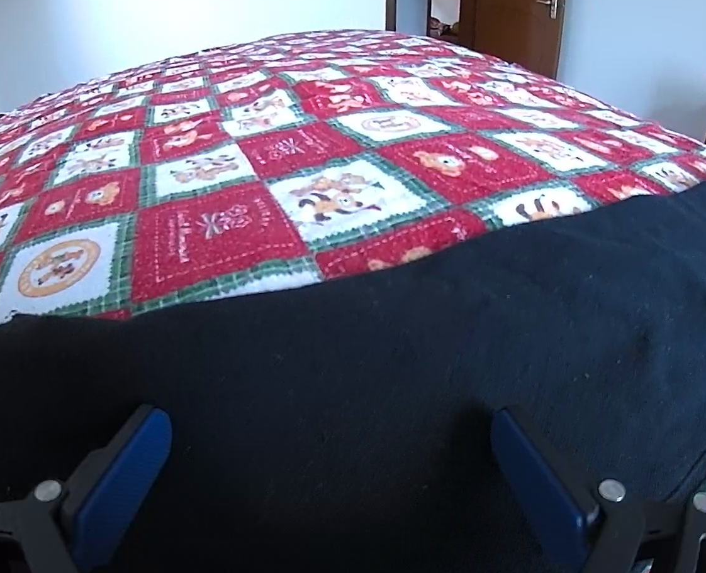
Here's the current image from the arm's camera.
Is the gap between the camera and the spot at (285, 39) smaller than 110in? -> yes
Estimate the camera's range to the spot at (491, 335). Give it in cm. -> 12.3cm
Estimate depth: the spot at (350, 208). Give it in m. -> 0.211m
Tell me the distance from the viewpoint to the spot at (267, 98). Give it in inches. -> 16.5in
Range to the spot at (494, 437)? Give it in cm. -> 10.0cm
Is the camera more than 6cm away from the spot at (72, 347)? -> yes
